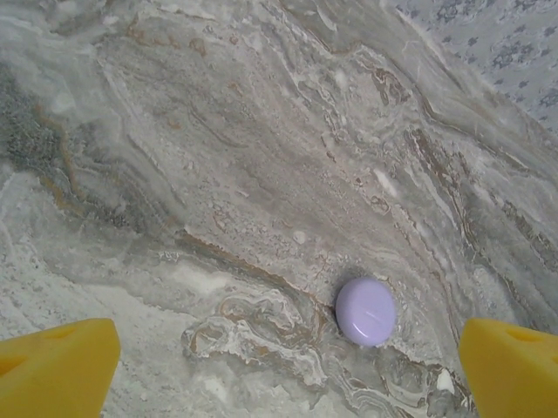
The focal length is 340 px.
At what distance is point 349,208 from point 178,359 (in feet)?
0.572

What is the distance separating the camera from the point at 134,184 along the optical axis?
0.213 m

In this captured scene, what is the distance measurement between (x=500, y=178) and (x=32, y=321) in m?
0.484

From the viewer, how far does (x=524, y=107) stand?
0.539 m

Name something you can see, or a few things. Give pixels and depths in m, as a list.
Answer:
- lilac case (366, 310): 0.248 m

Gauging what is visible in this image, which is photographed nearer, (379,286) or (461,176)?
(379,286)

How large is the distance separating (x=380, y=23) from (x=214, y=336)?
0.387 m

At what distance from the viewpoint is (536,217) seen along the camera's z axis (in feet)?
1.455

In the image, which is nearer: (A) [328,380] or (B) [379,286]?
(A) [328,380]

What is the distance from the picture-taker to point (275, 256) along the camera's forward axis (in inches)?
9.68

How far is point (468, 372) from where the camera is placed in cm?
9.1

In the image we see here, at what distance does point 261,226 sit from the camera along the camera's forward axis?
248 millimetres

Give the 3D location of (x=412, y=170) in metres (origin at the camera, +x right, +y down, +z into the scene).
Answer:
(0.132, -0.040, 0.348)

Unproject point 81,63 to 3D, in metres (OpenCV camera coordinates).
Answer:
(-0.130, -0.095, 0.219)

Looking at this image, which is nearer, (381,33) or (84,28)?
(84,28)

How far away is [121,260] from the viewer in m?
0.198

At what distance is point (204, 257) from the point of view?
221 mm

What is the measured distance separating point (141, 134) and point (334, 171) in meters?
0.156
